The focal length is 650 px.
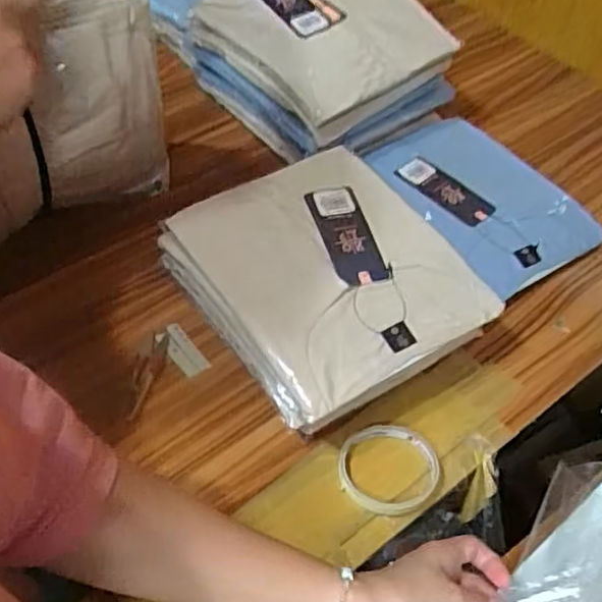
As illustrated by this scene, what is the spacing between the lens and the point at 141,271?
69.6cm

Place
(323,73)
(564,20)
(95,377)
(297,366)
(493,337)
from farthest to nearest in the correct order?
1. (564,20)
2. (323,73)
3. (493,337)
4. (95,377)
5. (297,366)

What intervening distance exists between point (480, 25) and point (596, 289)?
0.540 m

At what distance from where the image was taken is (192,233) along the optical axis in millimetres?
608

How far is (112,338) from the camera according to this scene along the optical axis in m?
0.636

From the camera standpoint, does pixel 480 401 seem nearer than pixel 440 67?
Yes

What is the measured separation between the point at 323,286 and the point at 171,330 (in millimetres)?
167

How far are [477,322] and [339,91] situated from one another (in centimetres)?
31.5

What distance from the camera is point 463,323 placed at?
58.4 centimetres

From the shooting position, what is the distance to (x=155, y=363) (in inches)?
24.45

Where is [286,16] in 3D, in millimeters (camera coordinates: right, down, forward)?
(-19, -318, 809)

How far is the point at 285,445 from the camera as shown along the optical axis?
0.570m

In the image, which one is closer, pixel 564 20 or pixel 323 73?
pixel 323 73

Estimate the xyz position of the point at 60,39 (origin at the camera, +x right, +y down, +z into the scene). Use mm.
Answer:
(-210, -220, 595)

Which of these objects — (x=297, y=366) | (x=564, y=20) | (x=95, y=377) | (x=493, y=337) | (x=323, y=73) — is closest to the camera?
(x=297, y=366)

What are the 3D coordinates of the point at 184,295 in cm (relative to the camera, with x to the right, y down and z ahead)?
(-12.1, -0.1, 67.1)

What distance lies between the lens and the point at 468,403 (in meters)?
0.617

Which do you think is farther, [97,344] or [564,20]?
[564,20]

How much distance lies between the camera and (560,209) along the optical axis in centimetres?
78.4

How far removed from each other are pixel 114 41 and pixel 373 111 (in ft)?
1.013

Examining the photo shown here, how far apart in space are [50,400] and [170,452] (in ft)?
0.717

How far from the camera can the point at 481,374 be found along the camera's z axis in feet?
2.117

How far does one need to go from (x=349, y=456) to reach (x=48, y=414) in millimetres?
291
